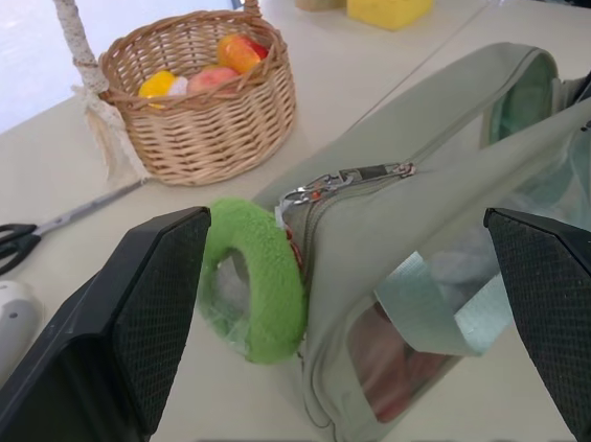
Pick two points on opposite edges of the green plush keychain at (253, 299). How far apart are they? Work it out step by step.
Actual size ≈ 5.7 cm
Edges: (246, 358), (264, 209)
Size in the image = √((264 - 246)² + (358 - 209)²) = 150 px
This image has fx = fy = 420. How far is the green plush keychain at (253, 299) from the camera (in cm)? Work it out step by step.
Depth = focal length × actual size / size in the image = 420 × 5.7 / 150 = 16.0 cm
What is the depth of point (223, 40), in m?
0.450
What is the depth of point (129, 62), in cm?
45.8
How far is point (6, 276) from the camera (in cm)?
36.6
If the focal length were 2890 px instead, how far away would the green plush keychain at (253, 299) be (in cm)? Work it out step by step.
Depth = focal length × actual size / size in the image = 2890 × 5.7 / 150 = 109.8 cm
